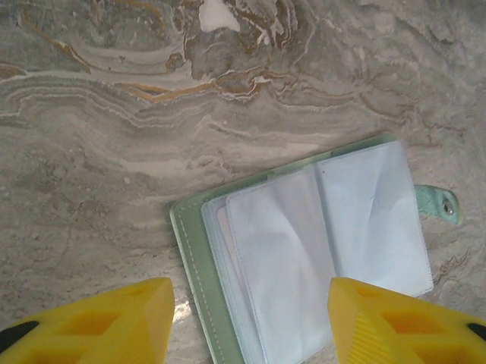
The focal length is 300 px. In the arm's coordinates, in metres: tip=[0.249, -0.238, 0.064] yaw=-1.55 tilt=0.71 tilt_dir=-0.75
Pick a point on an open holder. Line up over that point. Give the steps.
Open holder: pixel (304, 251)
Where the gripper would land: (193, 262)
Error right in the image ≈ 0.062 m
Error up in the image ≈ 0.001 m
Image right, in the arm's axes = (cos(yaw), sin(yaw)) = (cos(-1.55), sin(-1.55)) = (0.021, -1.000)
Image up, in the arm's axes = (-sin(yaw), cos(yaw)) = (1.000, 0.021)
Move = error right * image right + error up * image up = 0.062 * (0.021, -1.000) + 0.001 * (1.000, 0.021) = (0.002, -0.062) m
New position = tip + move = (0.249, -0.238) + (0.002, -0.062) = (0.251, -0.300) m
Length of the move = sqrt(0.002^2 + (-0.062)^2) = 0.062 m
Lined up to begin with (within 0.02 m)? 0.062 >= 0.02, so no
